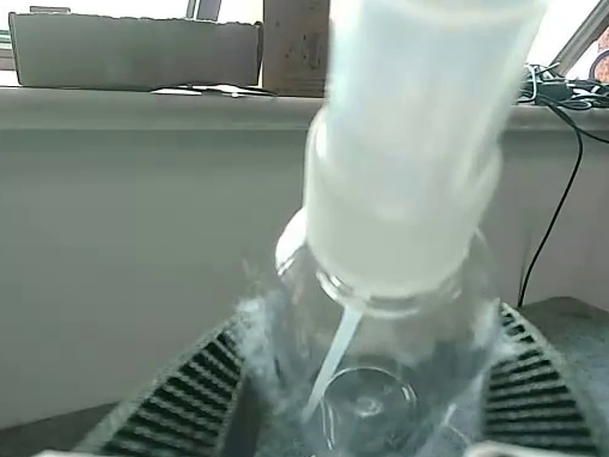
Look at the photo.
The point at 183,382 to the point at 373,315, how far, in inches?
1.5 in

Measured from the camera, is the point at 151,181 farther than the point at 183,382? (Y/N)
Y

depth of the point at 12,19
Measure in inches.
14.5 in

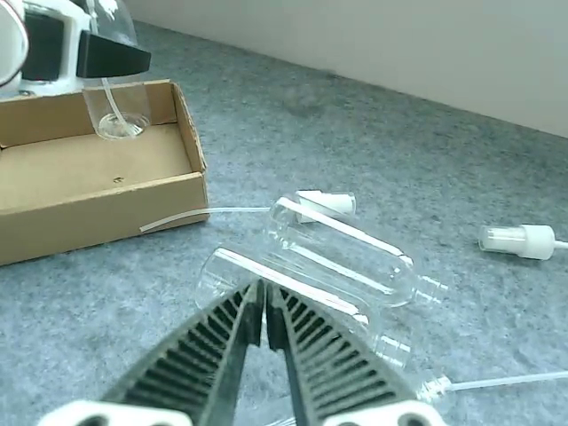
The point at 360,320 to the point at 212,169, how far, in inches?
6.9 in

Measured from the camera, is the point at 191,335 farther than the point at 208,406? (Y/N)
Y

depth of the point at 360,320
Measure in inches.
9.0 in

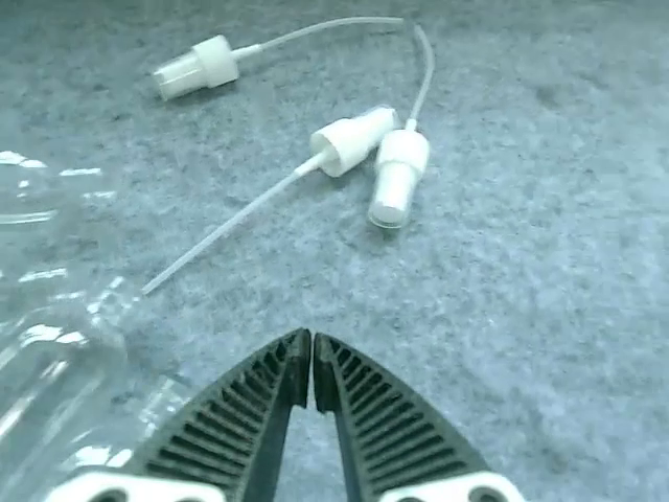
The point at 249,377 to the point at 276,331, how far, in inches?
3.3 in

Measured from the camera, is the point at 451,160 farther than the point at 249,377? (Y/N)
Y

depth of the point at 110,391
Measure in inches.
6.7 in

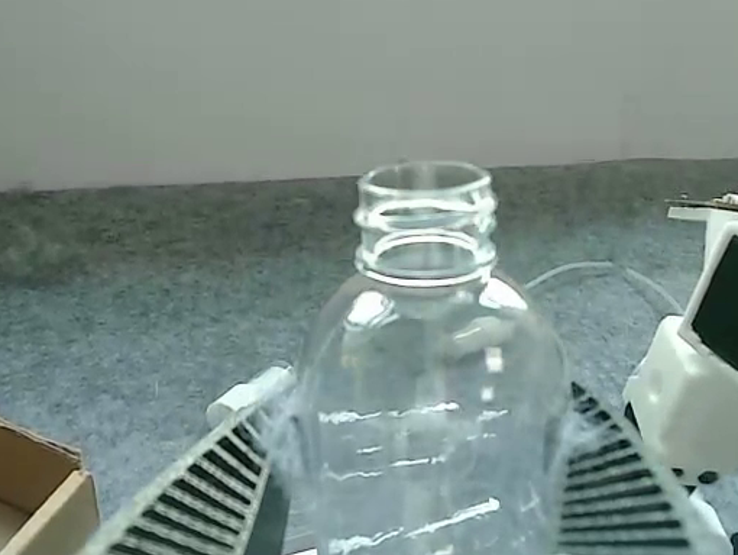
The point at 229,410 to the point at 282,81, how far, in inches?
10.2 in

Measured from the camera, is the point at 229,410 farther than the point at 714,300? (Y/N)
Y

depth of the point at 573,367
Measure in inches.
13.2 in

